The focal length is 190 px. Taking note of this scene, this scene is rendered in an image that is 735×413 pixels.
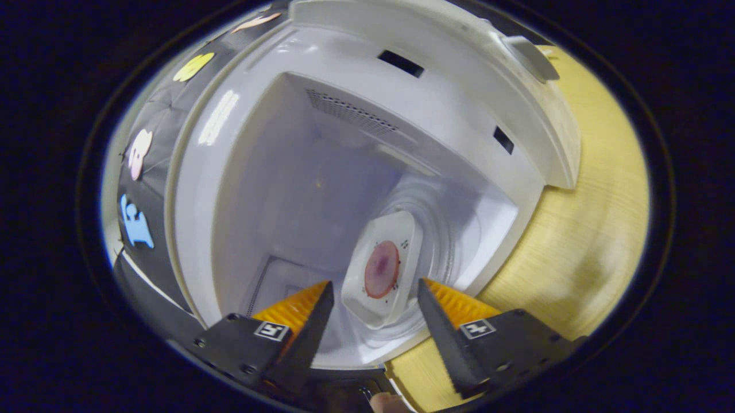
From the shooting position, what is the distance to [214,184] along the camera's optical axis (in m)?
0.071

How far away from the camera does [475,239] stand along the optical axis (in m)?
0.139

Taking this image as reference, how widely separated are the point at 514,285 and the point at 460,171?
129 mm

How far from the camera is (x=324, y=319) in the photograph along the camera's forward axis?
9.4cm

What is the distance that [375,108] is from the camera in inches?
3.02

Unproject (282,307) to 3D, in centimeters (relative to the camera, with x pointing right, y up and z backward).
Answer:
(-4.9, -6.2, -8.2)

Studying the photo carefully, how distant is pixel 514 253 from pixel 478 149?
0.406 feet

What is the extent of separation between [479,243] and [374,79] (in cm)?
15.2

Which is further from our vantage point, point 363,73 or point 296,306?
point 296,306

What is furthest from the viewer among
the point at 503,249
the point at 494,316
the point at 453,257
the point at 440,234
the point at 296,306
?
the point at 440,234

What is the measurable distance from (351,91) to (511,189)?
0.124 metres

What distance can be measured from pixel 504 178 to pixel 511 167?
0.040 feet

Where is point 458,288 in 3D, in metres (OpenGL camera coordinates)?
(0.076, -0.075, -0.131)

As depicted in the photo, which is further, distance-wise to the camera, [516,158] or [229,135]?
[516,158]

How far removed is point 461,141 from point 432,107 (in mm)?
27

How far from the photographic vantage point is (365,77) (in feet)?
0.212

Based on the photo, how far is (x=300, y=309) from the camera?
8.3 cm

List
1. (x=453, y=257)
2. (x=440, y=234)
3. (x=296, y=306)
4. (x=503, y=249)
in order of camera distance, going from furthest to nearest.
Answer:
(x=440, y=234), (x=453, y=257), (x=503, y=249), (x=296, y=306)

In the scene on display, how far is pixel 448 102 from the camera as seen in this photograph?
7.5 centimetres

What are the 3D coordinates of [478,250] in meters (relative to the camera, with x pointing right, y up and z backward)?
(0.091, -0.038, -0.132)

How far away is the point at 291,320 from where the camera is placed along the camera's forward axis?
0.228ft

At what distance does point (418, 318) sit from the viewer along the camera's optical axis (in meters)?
0.147

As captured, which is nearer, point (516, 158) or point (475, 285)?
point (516, 158)
